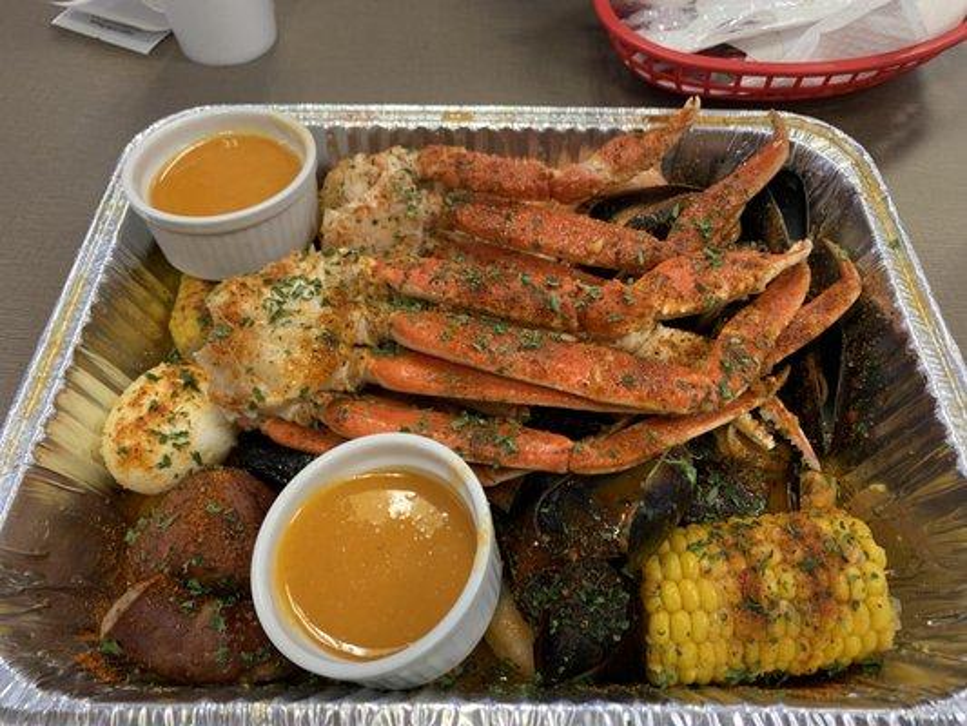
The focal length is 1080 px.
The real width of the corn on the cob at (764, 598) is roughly 51 millimetres.
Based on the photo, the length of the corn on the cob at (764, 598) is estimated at 79 millimetres.
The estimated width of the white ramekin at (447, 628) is 80 millimetres.
